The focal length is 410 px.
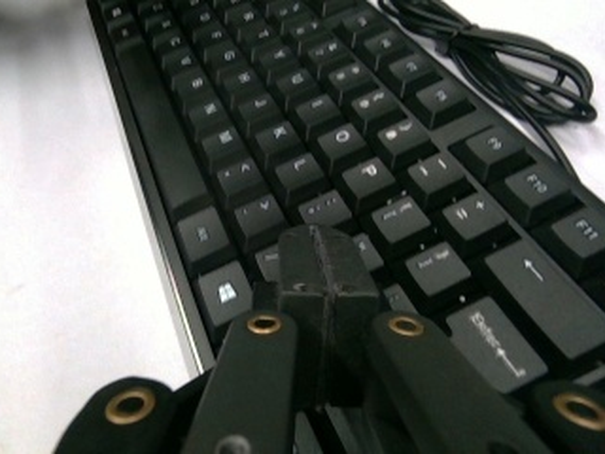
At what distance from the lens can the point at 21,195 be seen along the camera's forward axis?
17.8cm

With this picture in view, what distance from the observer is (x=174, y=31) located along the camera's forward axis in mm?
203

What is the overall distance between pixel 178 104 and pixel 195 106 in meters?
0.013

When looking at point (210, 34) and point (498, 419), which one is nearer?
point (498, 419)

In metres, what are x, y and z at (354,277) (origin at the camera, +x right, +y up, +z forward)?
(0.009, -0.009, 0.074)

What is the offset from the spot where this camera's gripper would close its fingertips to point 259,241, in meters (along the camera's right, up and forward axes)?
(-0.014, 0.002, 0.020)

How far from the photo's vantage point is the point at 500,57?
0.190m

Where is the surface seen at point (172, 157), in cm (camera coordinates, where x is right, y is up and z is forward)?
(-5.1, 2.7, 15.7)

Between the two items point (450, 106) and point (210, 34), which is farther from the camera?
point (210, 34)

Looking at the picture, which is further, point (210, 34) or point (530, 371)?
point (210, 34)

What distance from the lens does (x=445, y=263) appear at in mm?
120

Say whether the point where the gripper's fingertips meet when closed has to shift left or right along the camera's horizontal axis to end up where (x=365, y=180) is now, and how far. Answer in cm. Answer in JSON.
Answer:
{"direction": "right", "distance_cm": 2.1}

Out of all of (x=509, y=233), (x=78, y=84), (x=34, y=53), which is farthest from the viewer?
(x=34, y=53)

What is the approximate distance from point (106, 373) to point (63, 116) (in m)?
0.143

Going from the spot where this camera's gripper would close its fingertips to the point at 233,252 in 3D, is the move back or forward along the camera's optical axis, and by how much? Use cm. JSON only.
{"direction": "forward", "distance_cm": 2.0}

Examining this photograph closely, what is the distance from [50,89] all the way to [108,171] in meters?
0.083

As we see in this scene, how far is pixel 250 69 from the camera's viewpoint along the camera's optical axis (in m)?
0.178

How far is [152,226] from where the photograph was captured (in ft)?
0.526

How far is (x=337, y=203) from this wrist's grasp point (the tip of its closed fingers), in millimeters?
29

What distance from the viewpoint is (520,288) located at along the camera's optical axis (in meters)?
0.114

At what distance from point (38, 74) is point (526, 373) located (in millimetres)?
272

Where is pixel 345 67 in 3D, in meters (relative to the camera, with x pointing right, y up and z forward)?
(0.017, 0.067, 0.173)

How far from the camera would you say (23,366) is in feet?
0.442

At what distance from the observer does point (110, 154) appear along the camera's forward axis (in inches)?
7.29

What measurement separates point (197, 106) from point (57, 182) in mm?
75

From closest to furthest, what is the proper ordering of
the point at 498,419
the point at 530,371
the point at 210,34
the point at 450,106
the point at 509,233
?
the point at 498,419
the point at 530,371
the point at 509,233
the point at 450,106
the point at 210,34

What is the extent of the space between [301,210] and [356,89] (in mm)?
60
